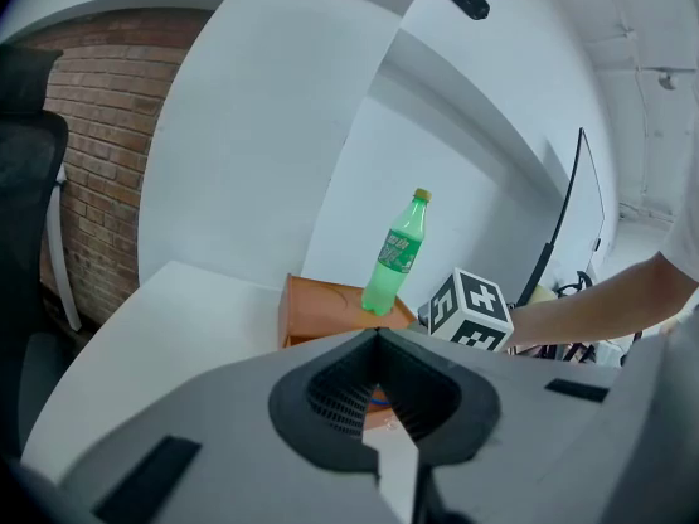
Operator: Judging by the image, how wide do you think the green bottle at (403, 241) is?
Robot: 57 millimeters
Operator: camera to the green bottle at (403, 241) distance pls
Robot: 305 millimeters
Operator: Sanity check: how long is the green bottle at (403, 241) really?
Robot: 235 millimeters
